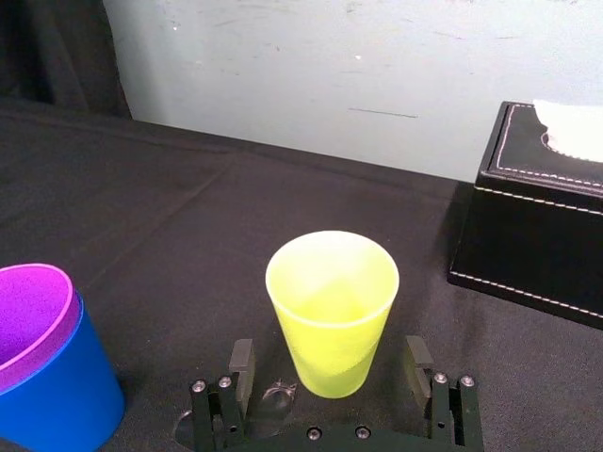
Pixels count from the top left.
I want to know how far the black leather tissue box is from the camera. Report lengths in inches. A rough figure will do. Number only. 9
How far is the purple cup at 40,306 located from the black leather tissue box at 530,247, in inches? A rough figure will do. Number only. 11
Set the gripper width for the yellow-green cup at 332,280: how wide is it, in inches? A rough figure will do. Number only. 2
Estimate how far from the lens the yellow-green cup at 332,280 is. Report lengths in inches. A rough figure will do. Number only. 8
